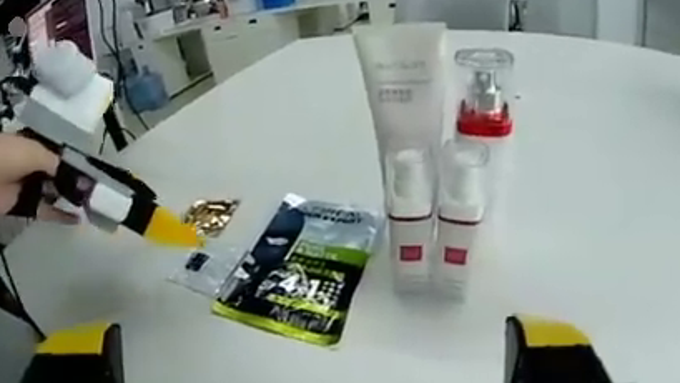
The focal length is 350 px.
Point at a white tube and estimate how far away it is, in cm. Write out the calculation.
Position in the image: (403, 69)
Edges: (368, 95), (443, 89)
Size in the image = sqrt((443 - 368)^2 + (95 - 89)^2) = 75 px
Actual size: about 5.0 cm
Distance = focal length * actual size / size in the image = 350 * 5.0 / 75 = 23.3 cm
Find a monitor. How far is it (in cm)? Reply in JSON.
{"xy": [59, 19], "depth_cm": 56.7}
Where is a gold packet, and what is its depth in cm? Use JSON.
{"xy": [210, 215], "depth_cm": 39.3}
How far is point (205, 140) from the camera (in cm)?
58.5
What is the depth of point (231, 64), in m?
2.975
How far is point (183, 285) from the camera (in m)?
0.303
